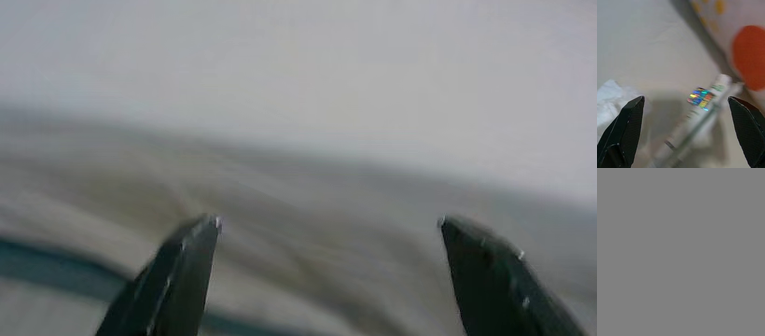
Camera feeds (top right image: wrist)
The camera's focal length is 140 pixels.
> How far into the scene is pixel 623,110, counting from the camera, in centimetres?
8.5 cm or so.
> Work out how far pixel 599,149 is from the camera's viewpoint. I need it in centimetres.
I'd estimate 6.4 cm.
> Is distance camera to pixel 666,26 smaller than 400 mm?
yes
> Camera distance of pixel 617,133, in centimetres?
7.0 cm, roughly.
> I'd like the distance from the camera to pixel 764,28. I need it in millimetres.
It's 154 mm away.
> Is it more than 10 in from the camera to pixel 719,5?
no
